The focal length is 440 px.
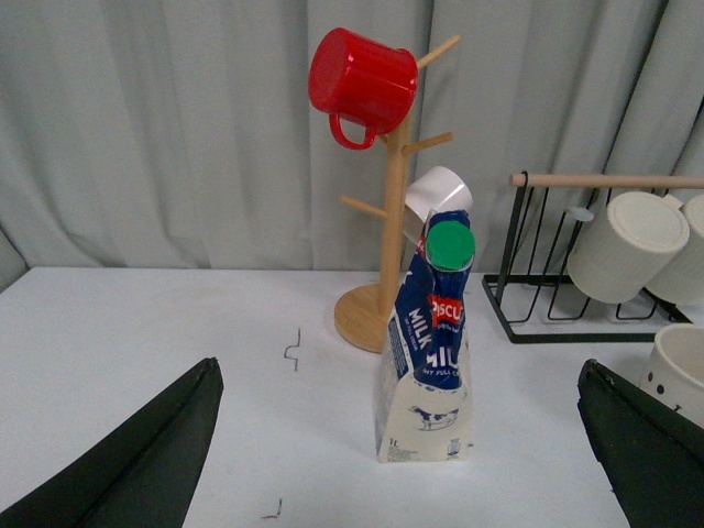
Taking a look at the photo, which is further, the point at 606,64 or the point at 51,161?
the point at 51,161

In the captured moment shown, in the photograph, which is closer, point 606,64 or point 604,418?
point 604,418

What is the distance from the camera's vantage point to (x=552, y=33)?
45.5cm

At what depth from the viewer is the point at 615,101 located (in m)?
0.49

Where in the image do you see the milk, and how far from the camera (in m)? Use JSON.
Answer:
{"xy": [429, 352], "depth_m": 0.258}

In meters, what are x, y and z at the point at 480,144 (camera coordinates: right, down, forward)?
(0.148, -0.146, 0.506)

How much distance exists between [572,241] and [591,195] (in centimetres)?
7.6

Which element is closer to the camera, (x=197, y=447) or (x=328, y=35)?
(x=197, y=447)

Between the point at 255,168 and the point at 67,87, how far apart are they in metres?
0.21

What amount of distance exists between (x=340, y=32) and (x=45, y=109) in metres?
0.36

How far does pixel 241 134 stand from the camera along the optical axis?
1.628 feet

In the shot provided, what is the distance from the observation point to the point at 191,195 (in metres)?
0.55

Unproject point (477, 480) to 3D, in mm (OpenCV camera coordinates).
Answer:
(104, 173, 361)

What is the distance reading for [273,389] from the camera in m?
0.44

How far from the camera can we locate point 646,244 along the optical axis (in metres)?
0.40

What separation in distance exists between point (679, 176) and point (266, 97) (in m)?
0.49

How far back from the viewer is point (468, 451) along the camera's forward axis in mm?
371

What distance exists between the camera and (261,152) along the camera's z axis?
0.51 meters
